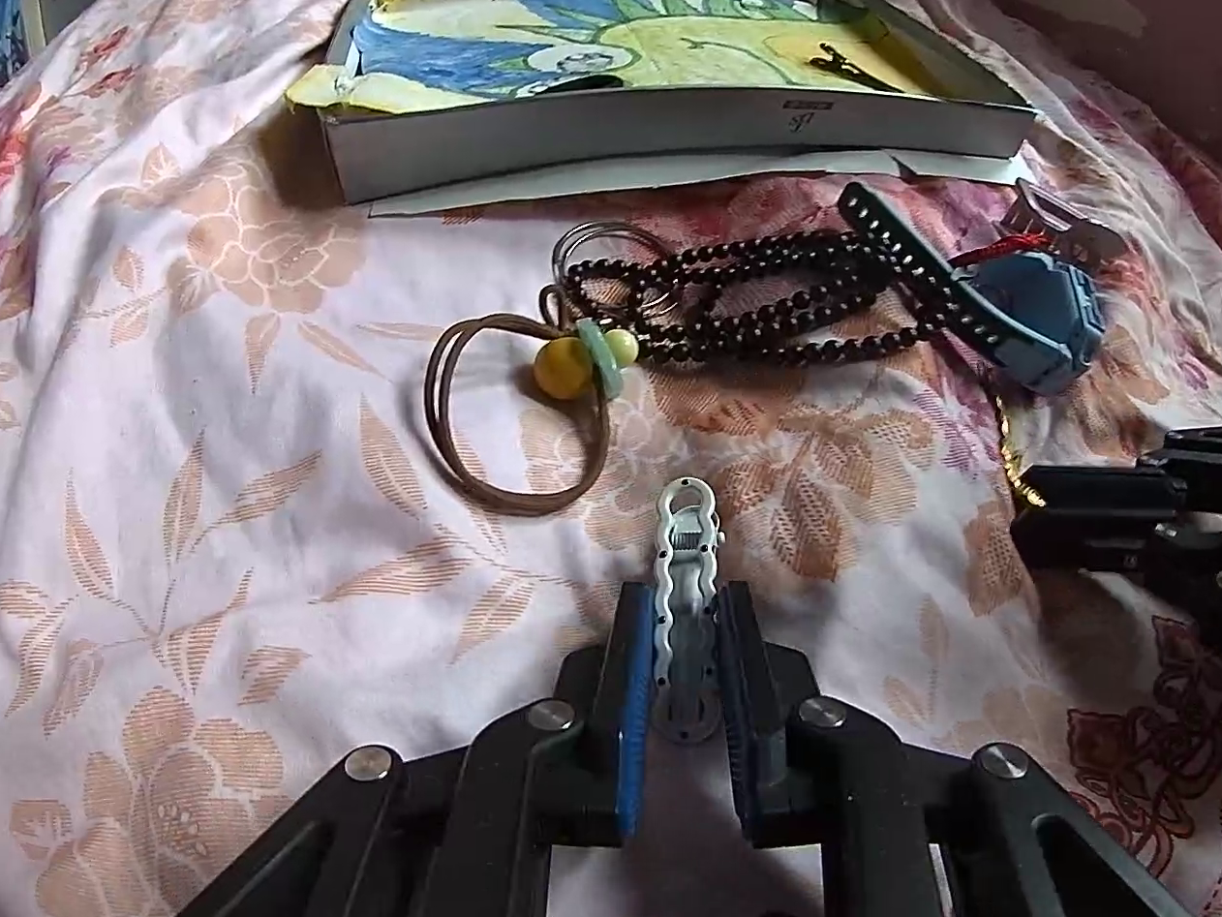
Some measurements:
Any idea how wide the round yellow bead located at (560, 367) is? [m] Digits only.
0.017

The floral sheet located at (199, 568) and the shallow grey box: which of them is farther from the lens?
shallow grey box

